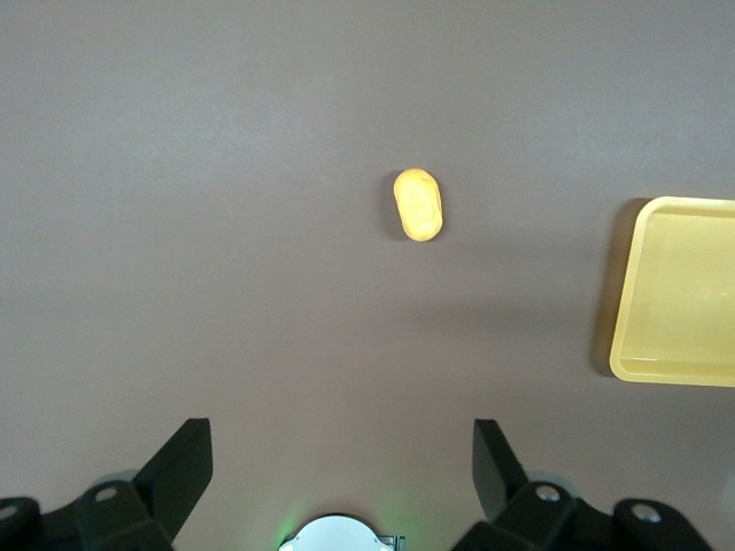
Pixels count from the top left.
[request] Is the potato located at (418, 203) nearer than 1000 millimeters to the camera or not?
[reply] Yes.
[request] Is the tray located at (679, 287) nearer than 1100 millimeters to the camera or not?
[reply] Yes.
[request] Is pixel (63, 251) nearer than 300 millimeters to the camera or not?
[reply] No.
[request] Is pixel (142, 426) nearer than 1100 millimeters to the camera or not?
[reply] Yes.
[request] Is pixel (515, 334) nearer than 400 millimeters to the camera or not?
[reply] No.
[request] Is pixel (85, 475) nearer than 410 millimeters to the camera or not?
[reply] No.
